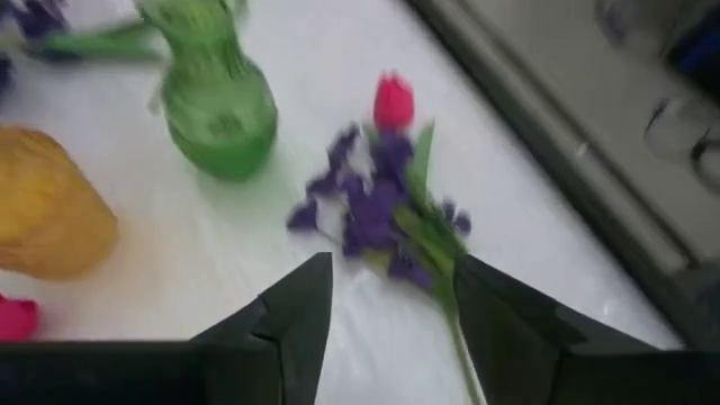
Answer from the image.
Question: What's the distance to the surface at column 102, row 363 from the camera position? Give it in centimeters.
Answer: ~3.5 centimeters.

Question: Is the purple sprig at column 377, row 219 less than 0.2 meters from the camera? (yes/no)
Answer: No.

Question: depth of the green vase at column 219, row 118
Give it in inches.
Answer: ~8.5 inches.

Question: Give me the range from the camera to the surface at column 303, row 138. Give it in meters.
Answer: ~0.304 meters.

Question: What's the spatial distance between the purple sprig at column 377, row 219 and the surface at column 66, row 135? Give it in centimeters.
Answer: ~24.2 centimeters.

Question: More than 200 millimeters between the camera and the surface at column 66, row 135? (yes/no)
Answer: Yes.

